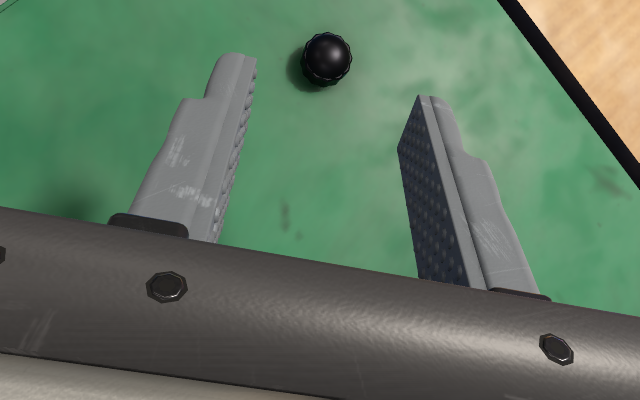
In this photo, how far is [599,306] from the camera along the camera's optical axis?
28.5 cm

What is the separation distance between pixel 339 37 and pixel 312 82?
2.6 centimetres

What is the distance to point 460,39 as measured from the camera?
0.273m

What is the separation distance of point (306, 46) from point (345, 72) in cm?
2.3

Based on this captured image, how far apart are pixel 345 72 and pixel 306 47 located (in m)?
0.023

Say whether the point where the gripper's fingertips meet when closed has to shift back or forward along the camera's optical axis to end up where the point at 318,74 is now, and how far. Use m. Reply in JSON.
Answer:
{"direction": "forward", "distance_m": 0.096}

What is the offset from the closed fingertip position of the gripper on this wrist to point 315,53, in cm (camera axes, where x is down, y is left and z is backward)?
(-4.2, 0.5, -9.1)

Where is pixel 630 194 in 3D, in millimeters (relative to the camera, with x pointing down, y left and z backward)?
(-3, -178, -289)

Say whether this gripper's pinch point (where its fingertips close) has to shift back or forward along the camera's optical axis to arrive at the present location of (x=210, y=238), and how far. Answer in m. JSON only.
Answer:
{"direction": "back", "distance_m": 0.060}

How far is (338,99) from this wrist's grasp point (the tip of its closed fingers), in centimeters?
11.4

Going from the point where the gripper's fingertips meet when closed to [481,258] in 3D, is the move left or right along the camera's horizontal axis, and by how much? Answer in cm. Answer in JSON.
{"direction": "right", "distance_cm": 2.7}

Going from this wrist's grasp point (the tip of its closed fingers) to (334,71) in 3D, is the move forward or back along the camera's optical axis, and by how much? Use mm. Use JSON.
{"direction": "forward", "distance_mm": 94}

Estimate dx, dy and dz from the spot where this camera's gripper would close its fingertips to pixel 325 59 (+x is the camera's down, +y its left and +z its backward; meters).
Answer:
(-0.039, 0.001, -0.091)

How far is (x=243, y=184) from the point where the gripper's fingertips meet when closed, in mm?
113

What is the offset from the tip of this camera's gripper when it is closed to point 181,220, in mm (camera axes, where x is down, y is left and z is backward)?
(32, 27, 65)

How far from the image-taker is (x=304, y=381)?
0.054 metres

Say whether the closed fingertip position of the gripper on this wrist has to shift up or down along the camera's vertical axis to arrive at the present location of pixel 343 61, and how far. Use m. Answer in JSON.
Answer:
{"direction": "up", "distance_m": 0.039}

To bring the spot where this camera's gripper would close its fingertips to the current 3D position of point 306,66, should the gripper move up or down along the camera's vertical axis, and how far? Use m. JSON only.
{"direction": "up", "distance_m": 0.037}

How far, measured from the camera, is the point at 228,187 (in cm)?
11.1

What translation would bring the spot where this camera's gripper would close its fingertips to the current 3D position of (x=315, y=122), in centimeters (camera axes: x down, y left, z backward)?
(-1.2, 0.6, -10.9)
